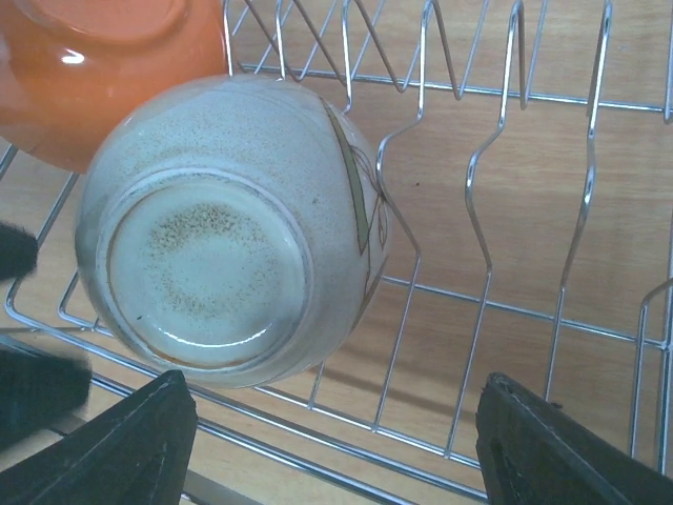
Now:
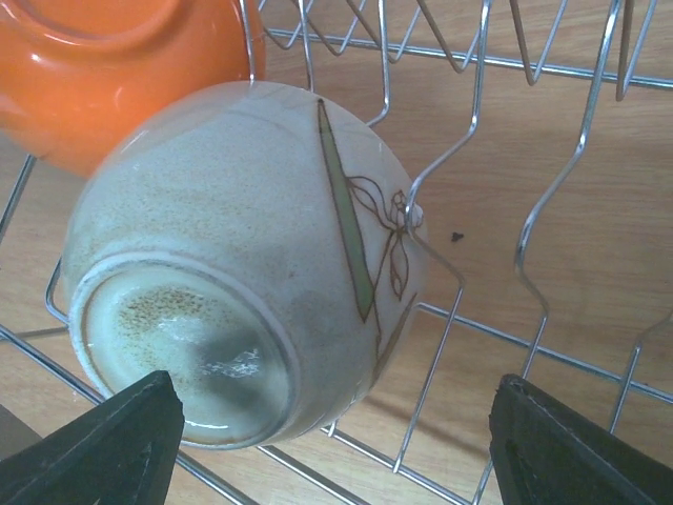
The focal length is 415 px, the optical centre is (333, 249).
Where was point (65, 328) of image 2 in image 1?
hidden
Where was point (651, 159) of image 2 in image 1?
out of view
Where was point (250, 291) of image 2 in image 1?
moved
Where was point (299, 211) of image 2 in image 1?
moved
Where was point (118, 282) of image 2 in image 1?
moved
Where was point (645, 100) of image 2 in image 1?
out of view
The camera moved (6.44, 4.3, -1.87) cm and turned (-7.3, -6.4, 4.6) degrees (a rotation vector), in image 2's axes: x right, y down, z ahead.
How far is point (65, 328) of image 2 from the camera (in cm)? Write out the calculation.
Match in image 1: hidden, so can't triangulate
Estimated depth: about 26.4 cm
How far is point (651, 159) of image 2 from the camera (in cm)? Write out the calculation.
Match in image 1: out of view, so can't triangulate
Estimated depth: about 17.2 cm
